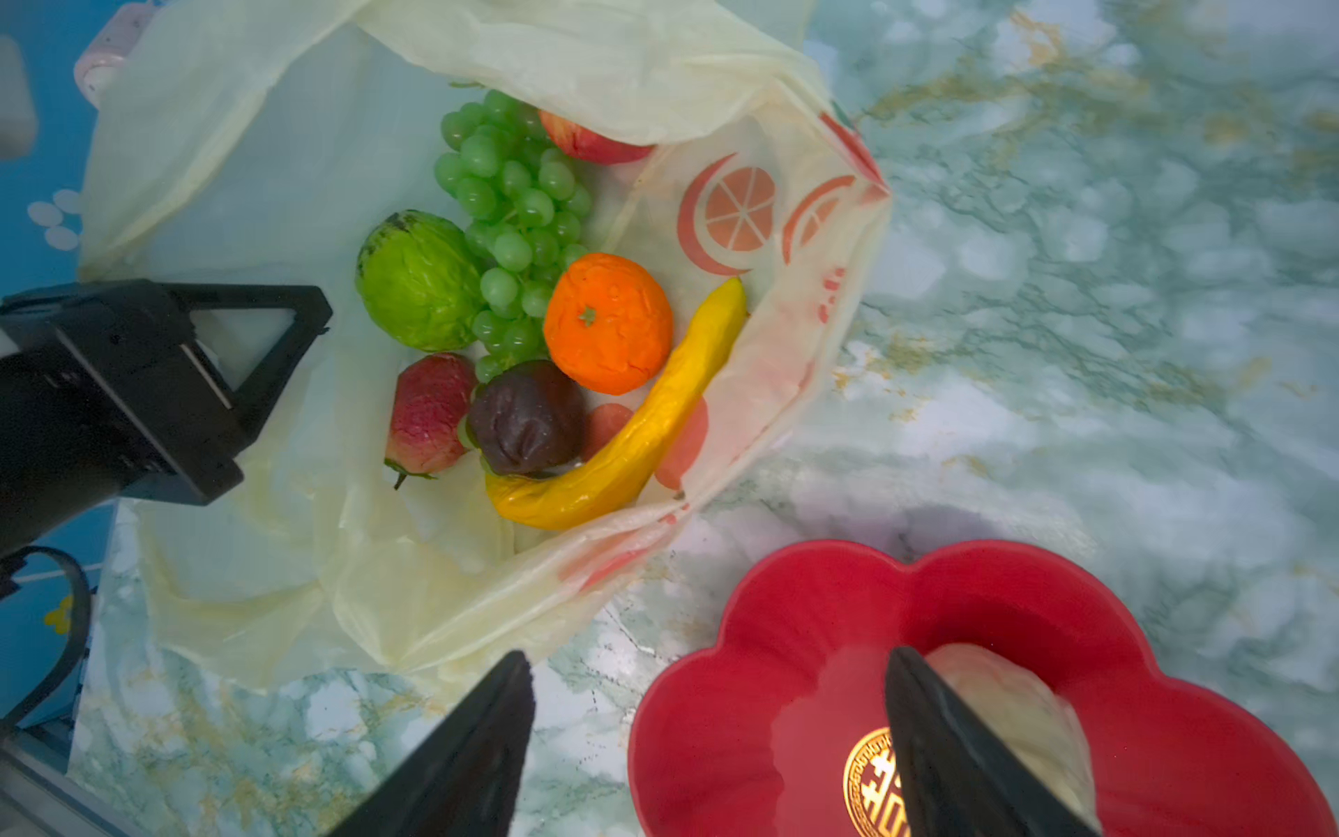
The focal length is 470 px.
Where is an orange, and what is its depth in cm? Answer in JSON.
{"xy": [611, 318], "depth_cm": 22.7}
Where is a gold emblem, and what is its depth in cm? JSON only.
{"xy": [872, 782], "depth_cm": 22.7}
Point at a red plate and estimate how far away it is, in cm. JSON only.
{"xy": [755, 719], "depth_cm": 23.5}
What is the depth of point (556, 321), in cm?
23.5
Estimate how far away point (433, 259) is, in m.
0.245
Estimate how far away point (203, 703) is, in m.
0.344
